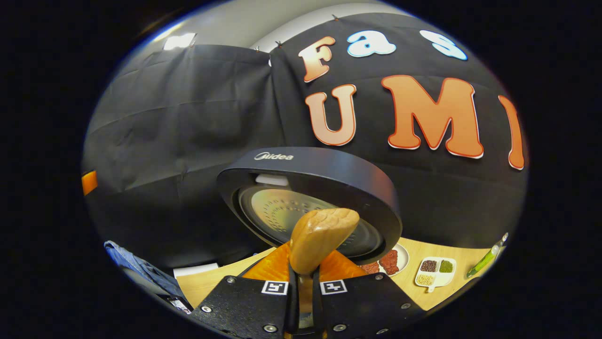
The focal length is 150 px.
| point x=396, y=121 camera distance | 0.441m |
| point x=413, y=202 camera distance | 0.461m |
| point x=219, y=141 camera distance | 0.714m |
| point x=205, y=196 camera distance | 0.713m |
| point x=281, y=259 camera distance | 0.097m |
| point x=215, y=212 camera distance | 0.792m |
